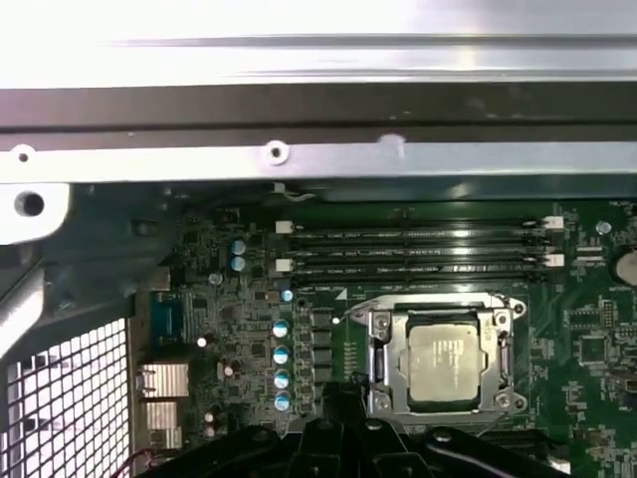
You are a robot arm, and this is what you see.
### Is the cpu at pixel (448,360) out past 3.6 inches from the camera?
Yes

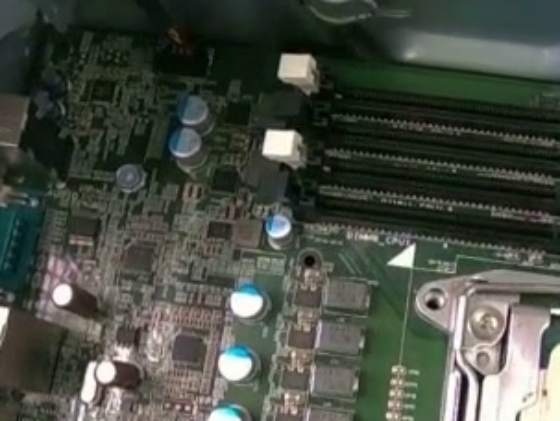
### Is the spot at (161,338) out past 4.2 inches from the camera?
Yes

